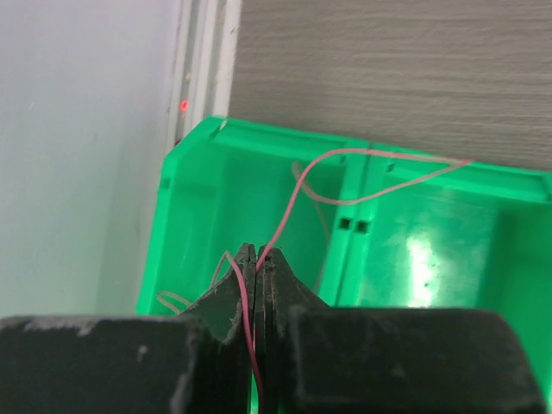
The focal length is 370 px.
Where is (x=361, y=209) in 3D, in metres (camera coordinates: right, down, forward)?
(0.047, 0.001, 0.207)

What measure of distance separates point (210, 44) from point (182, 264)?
19.5 centimetres

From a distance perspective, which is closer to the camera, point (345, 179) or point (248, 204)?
point (345, 179)

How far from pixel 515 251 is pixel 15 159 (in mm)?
316

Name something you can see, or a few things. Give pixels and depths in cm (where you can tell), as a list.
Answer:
- thin red wire [308,185]
- green tray [284,137]: 25.9 cm

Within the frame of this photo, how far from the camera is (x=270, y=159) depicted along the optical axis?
269mm

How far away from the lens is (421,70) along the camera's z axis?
0.911ft

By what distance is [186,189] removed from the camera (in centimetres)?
24.8

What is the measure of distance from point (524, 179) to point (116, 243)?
0.301 metres

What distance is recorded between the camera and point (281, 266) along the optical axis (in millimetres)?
117

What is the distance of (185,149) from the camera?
242 millimetres

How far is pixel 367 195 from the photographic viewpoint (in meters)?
0.209

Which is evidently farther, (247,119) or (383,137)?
(247,119)

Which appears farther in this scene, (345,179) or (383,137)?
(383,137)

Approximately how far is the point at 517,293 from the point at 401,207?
9.1 cm

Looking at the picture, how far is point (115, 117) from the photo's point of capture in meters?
0.287

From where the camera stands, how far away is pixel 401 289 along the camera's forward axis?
276mm

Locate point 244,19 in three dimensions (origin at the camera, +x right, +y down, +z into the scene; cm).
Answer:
(-2.6, -15.5, 30.6)
